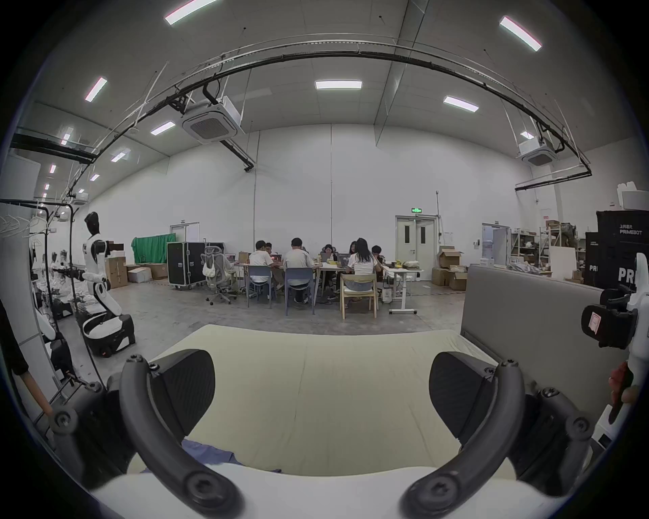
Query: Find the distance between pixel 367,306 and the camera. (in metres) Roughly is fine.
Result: 3.6
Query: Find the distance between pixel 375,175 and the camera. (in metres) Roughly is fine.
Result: 5.8
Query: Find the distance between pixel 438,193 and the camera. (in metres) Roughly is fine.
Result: 5.7
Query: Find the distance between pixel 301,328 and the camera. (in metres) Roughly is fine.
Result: 2.6
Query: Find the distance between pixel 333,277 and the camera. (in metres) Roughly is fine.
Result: 4.6
